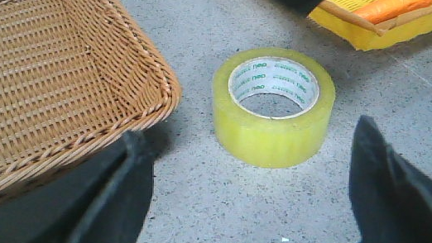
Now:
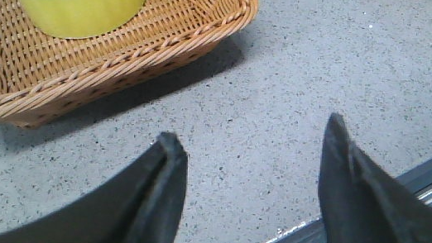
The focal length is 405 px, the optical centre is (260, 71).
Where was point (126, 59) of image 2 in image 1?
[34, 161]
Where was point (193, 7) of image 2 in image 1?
[116, 98]
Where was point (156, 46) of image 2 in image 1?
[68, 144]
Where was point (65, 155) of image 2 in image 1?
out of view
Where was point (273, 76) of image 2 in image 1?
[200, 165]
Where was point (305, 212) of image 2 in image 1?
out of view
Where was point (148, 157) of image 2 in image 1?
on the gripper
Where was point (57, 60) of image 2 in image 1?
out of view
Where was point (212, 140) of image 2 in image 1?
hidden
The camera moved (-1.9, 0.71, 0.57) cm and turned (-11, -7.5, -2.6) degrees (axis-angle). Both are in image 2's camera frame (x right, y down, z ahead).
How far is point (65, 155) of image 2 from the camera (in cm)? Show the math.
Same point in image 1: out of view, so can't triangulate
Estimated depth ≈ 31.3 cm
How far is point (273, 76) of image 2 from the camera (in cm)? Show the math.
Same point in image 1: (200, 165)
Lens distortion: small
Corrected for the turn = (200, 165) rotated by (11, 7.5, 2.6) degrees = (252, 83)
Disparity in x = 252 - 273 = -21 px
Pixels from centre = 252 - 260 = -8 px
Depth = (focal length * move right - pixels from centre * move ahead) / disparity = (405 * (-1.9) - (-8) * 0.57) / (-21) = (-769.5 - (-4.56)) / (-21) = -764.94 / (-21) = 36.4 cm
